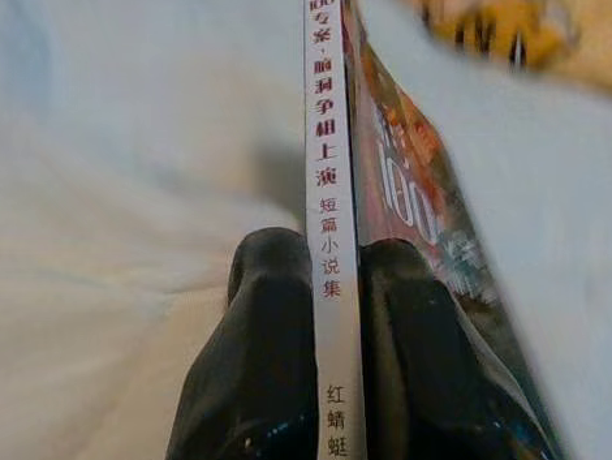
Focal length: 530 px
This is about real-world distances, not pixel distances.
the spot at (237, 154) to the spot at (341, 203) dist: 0.15 m.
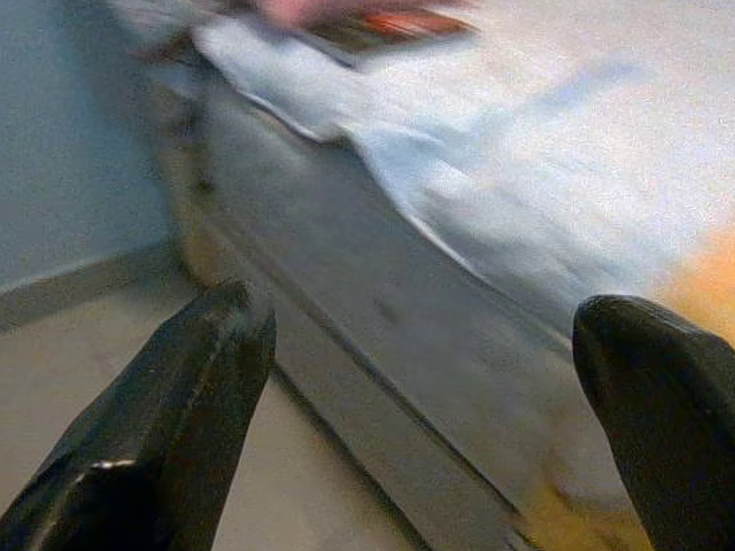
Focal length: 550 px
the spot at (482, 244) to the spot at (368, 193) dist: 0.14 m.
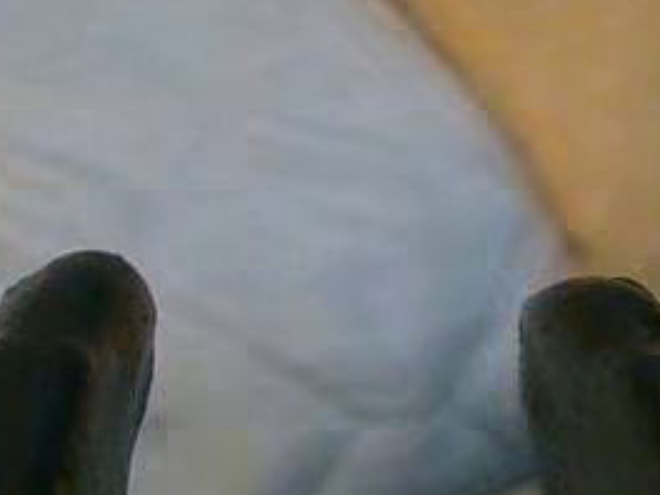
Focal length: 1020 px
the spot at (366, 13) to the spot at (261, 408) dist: 0.19 m.
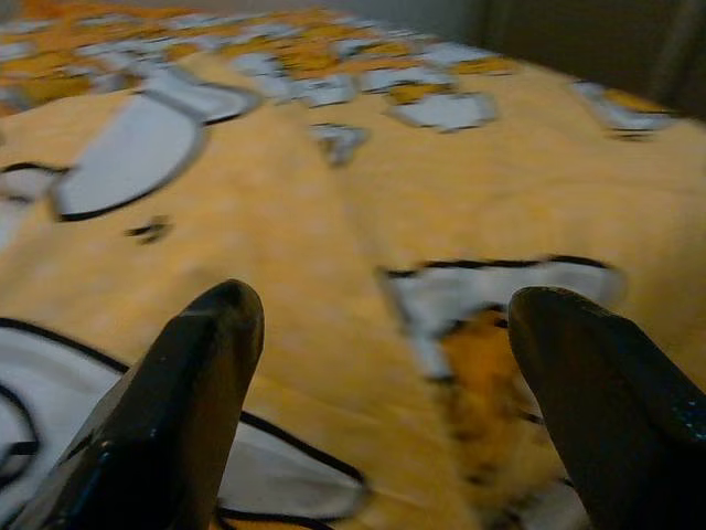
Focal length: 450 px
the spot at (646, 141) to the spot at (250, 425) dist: 0.46 m.
